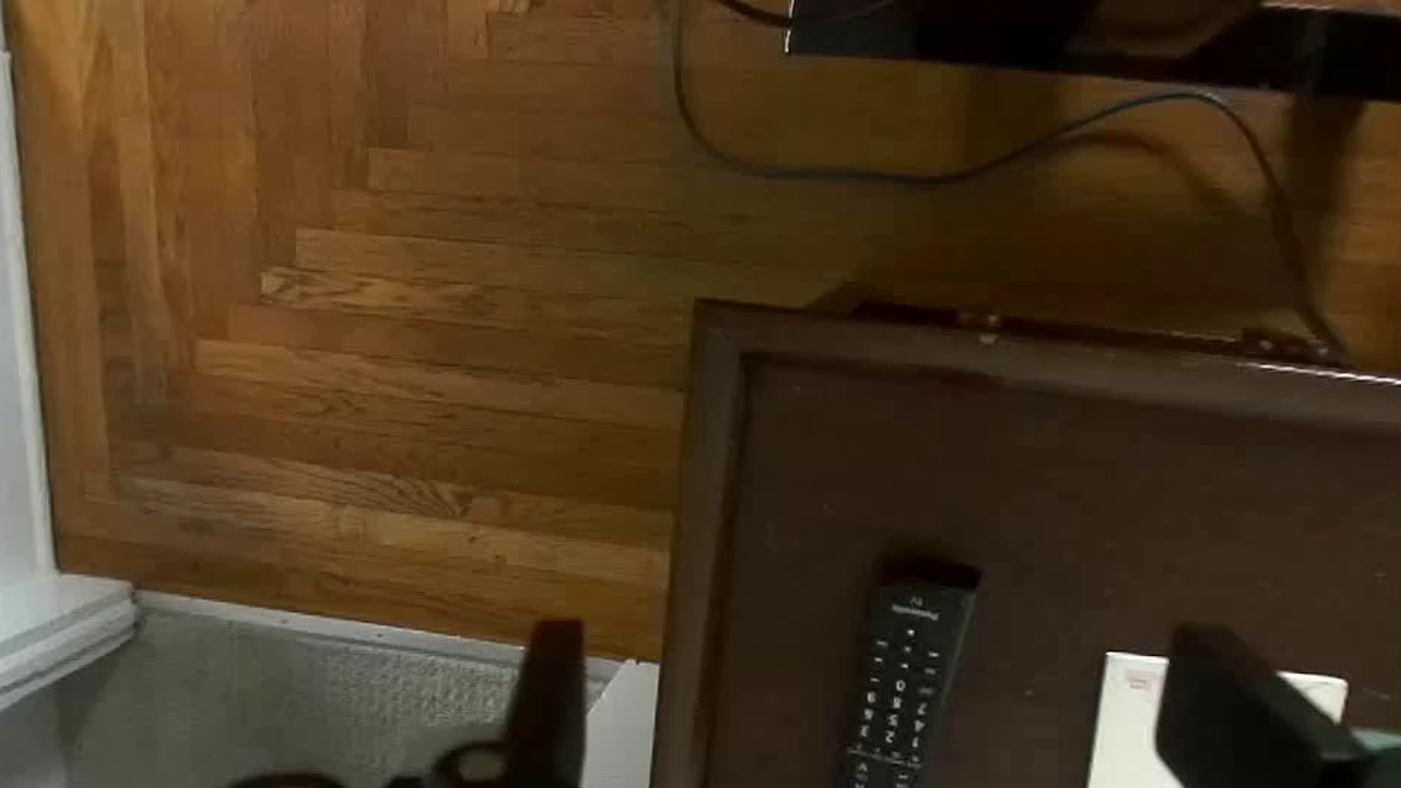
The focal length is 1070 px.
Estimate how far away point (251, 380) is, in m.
1.484
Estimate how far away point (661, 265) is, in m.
1.292
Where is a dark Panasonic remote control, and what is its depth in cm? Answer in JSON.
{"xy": [923, 598], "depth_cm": 60.7}
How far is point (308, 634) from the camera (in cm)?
155.8
